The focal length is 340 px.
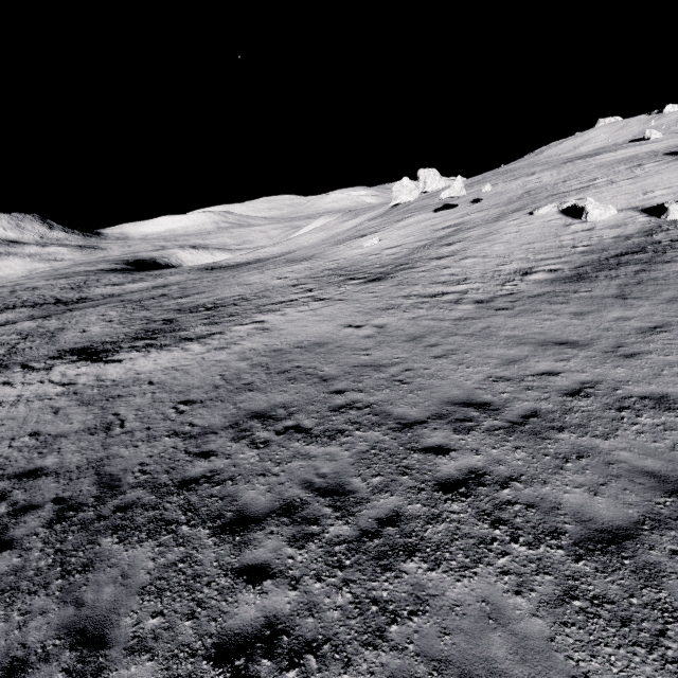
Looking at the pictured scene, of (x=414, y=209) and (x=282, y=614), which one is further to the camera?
(x=414, y=209)

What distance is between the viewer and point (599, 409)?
7.25 metres

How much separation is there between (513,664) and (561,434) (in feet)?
14.3

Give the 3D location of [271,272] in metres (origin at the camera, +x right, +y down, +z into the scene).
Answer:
(-8.25, -8.12, 41.59)

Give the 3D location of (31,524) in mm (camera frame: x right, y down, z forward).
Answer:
(-6766, 4088, 7453)

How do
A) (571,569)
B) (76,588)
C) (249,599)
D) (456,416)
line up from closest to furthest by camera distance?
(571,569) → (249,599) → (76,588) → (456,416)

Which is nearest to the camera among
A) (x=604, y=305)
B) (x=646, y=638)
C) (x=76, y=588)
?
(x=646, y=638)

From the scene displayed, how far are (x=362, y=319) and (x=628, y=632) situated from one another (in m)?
14.4

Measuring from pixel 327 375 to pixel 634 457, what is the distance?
8235mm

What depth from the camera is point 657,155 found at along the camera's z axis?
102 ft

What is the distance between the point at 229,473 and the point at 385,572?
438cm

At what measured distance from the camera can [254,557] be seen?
5.63 metres

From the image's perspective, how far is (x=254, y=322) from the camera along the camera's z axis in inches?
846

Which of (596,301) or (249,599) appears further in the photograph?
(596,301)

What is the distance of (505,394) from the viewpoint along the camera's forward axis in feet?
28.1

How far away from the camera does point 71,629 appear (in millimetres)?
5039

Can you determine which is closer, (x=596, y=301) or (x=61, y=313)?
(x=596, y=301)

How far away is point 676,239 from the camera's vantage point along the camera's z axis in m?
15.5

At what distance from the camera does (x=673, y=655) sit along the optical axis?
3.50 metres

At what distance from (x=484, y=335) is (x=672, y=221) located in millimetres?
14122

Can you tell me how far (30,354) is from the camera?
2422 centimetres

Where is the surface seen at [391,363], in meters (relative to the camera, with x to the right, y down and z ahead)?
(1.82, 0.87, 11.78)

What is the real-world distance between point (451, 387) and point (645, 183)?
26827mm
